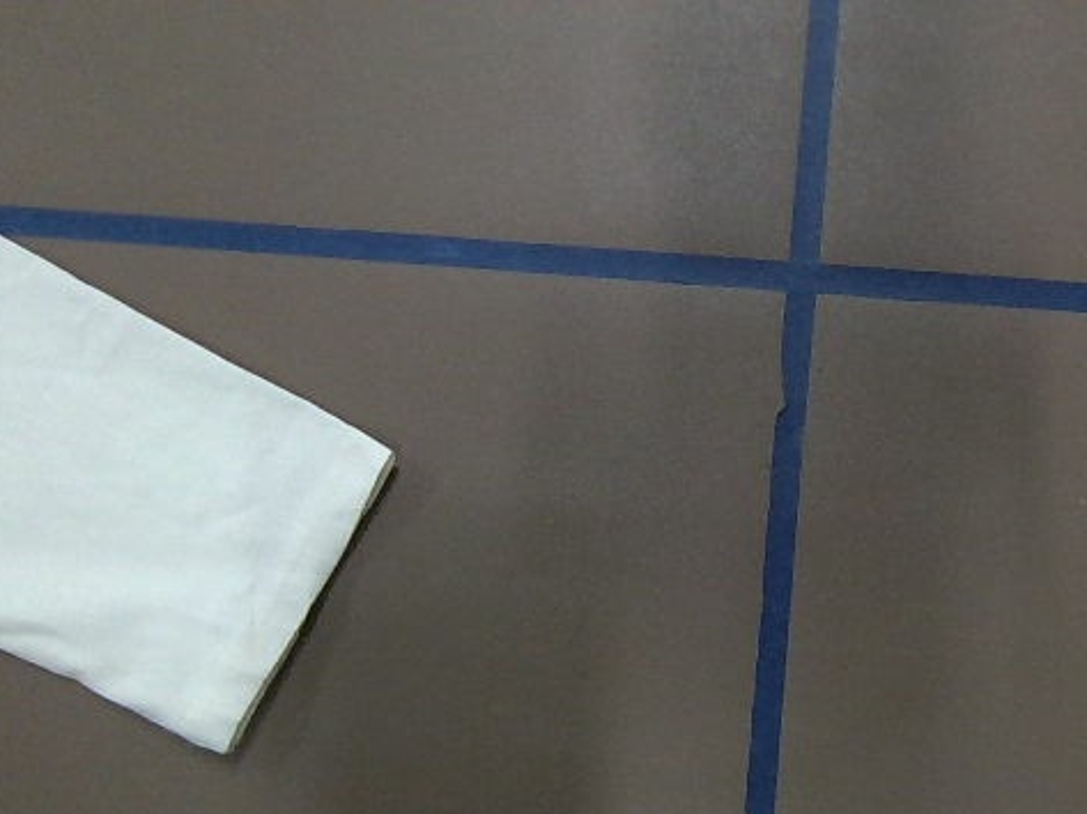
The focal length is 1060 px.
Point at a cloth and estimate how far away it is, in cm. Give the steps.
Pixel: (162, 504)
Edges: (12, 651), (180, 340)
Size in pixels = √((180 - 12)² + (651 - 340)²) = 353 px
Real size ≈ 11.9 cm
Depth = focal length × real size / size in pixels = 1060 × 11.9 / 353 = 35.7 cm
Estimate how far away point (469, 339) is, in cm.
36.1
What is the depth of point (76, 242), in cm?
36.4
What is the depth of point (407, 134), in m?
0.362
